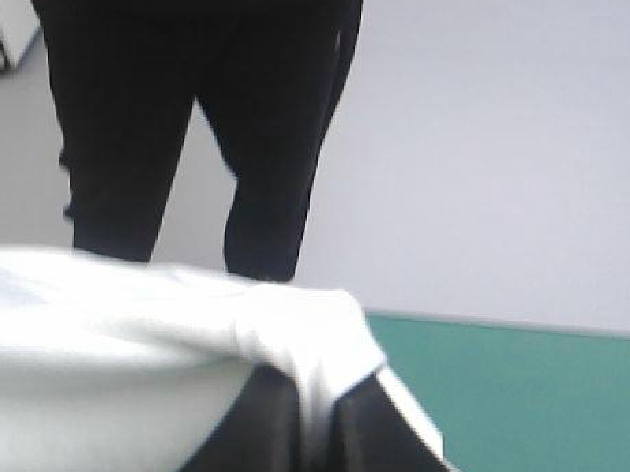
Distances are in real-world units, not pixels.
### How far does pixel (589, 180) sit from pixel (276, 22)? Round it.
1.1 m

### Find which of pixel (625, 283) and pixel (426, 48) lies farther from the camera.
pixel (426, 48)

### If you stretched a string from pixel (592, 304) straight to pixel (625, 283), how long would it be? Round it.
0.1 m

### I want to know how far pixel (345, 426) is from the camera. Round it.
0.1 m

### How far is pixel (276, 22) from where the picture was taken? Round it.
0.8 m

